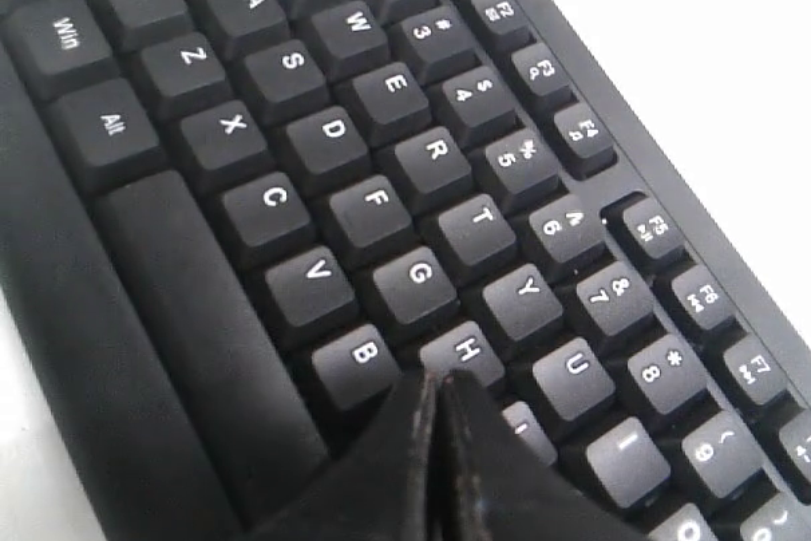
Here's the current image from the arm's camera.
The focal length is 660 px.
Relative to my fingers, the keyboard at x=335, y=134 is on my left.
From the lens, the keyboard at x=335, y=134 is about 145 mm away.
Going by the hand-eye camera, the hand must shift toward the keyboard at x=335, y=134 up.
